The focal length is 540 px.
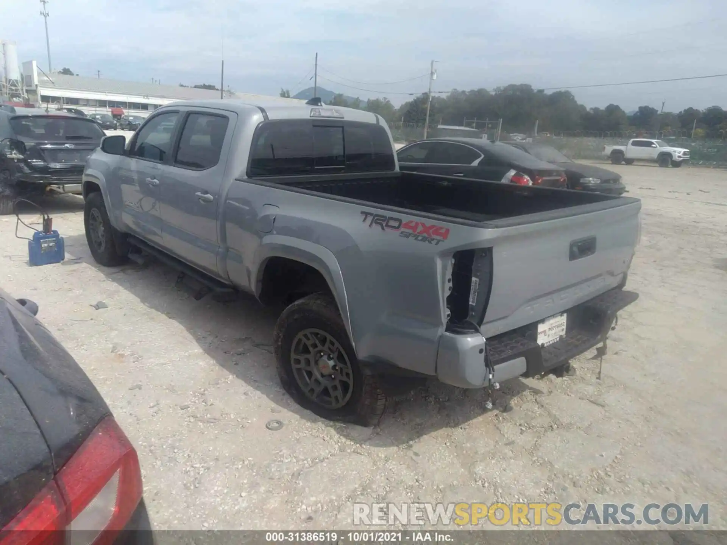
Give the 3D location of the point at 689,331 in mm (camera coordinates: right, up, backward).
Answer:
(3034, -548, -5016)

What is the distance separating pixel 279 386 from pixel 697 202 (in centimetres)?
1464

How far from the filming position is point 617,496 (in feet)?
9.36

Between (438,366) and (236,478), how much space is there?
1.26 m

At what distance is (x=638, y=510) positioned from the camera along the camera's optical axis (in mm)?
2766

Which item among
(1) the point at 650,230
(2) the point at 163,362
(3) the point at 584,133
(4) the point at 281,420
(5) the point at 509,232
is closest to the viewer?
(5) the point at 509,232

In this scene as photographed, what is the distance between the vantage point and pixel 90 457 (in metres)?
1.46

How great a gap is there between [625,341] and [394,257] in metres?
3.00

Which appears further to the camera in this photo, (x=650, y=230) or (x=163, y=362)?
(x=650, y=230)

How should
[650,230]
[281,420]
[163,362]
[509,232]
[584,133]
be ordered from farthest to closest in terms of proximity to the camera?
[584,133]
[650,230]
[163,362]
[281,420]
[509,232]

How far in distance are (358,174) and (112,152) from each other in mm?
2645

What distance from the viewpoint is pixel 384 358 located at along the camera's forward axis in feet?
9.53

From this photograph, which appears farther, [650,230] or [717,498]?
[650,230]

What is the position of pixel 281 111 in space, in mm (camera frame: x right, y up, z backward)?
(-640, 1255, -4188)

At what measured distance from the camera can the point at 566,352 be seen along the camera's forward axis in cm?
316

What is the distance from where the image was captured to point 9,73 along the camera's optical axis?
55469mm

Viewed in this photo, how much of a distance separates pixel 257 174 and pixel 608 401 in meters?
3.01

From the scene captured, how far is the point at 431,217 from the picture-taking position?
2629 mm

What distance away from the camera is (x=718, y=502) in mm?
2822

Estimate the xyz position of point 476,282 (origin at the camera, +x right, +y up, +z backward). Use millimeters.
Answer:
(551, -47, -2619)

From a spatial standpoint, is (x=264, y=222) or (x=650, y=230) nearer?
(x=264, y=222)

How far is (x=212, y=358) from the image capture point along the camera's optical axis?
4.23 metres

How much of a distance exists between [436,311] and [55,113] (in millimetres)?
9810
